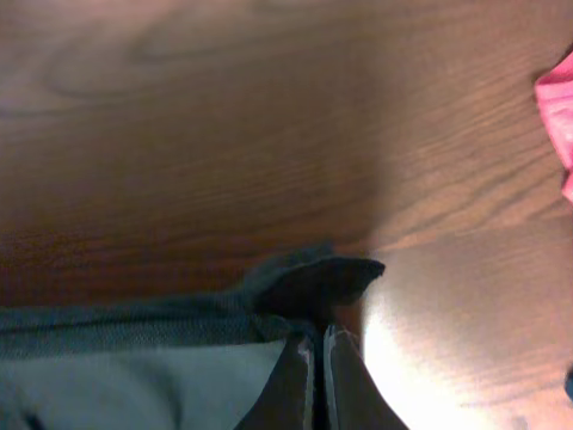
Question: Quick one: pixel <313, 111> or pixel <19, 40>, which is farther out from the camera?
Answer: Pixel <19, 40>

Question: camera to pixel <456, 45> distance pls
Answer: ~33.3 centimetres

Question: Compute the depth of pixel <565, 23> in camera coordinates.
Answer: ~31.2 centimetres

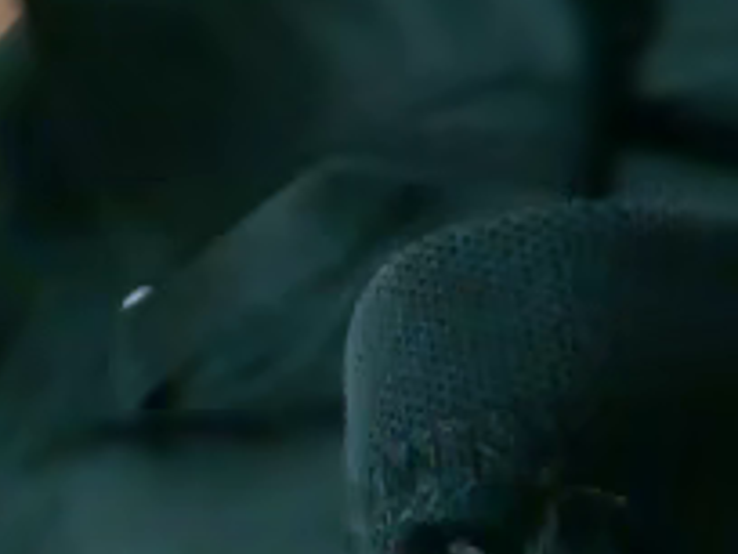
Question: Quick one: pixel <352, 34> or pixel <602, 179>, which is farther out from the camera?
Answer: Pixel <352, 34>

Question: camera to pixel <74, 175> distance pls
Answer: ~34.6 centimetres

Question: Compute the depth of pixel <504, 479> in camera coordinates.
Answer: ~9.5 centimetres

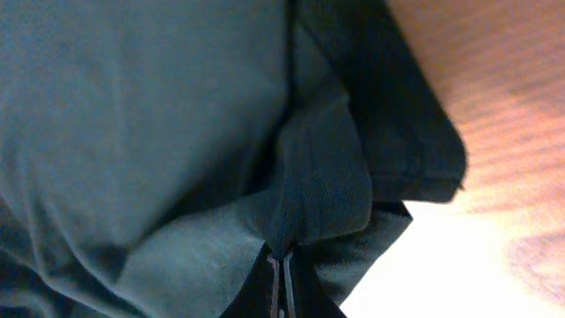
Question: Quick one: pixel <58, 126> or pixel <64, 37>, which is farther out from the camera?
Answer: Pixel <58, 126>

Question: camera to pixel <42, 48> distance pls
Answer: ~19.2 centimetres

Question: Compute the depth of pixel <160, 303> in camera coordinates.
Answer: ~21.9 centimetres

